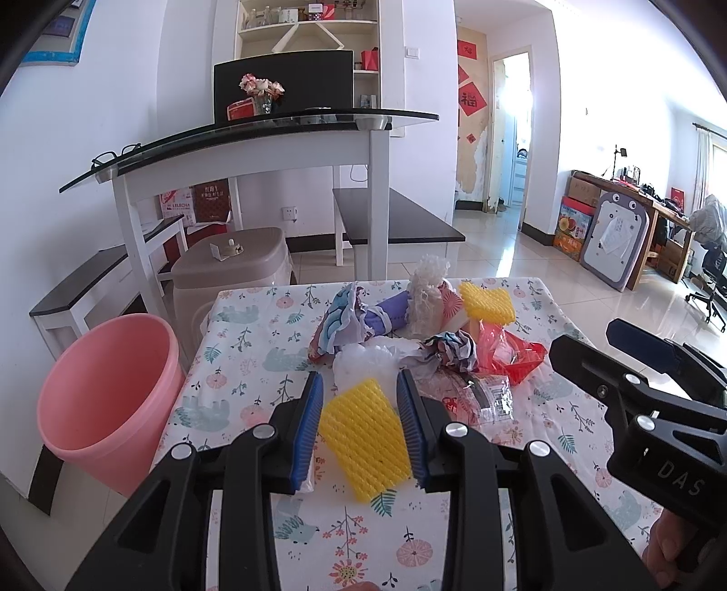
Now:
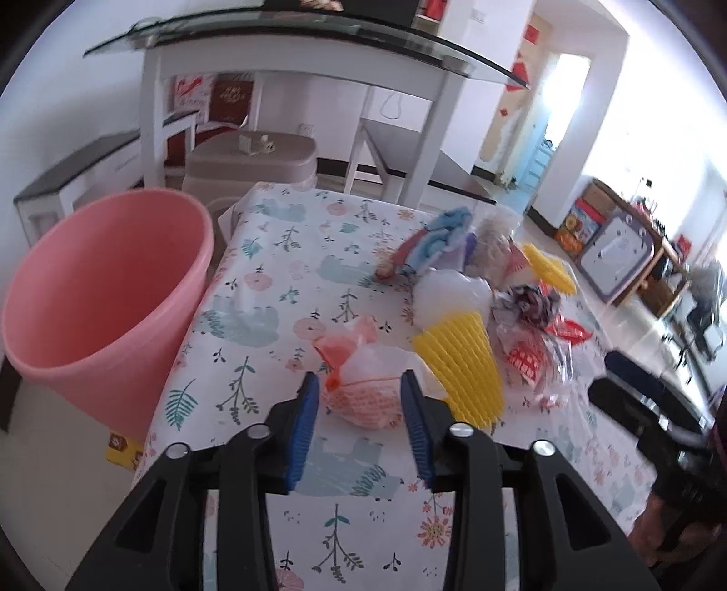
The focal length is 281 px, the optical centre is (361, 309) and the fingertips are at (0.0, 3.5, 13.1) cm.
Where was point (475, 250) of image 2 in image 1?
[407, 308]
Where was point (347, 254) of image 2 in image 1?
[290, 343]
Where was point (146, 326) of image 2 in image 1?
[137, 417]
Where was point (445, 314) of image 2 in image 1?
[347, 387]
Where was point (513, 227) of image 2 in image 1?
[442, 274]
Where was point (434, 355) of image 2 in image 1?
[327, 427]
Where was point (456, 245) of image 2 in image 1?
[347, 322]
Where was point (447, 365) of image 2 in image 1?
[342, 433]
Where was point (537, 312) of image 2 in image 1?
[449, 359]
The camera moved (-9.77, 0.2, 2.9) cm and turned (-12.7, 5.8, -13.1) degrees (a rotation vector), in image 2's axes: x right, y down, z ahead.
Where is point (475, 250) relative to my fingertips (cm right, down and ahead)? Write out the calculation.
In image 1: (407, 308)
Lens distortion: too large to triangulate
Depth ~ 28.4 cm
Right of the camera ~ 12.3 cm
Down from the camera ~ -6.4 cm
Offset = (right, down, depth) - fingertips = (12.3, -6.4, 28.4) - (0.0, 3.5, 13.1) = (12.3, -9.9, 15.3) cm
Between the fingers? no
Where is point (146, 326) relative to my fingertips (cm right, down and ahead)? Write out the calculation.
In image 1: (137, 417)
Lens distortion: too large to triangulate
Depth ~ 12.2 cm
Right of the camera ~ -12.0 cm
Down from the camera ~ 0.9 cm
Offset = (right, down, depth) - fingertips = (-12.0, 0.9, 12.2) - (0.0, 3.5, 13.1) = (-12.0, -2.6, -0.9) cm
Between the fingers? no
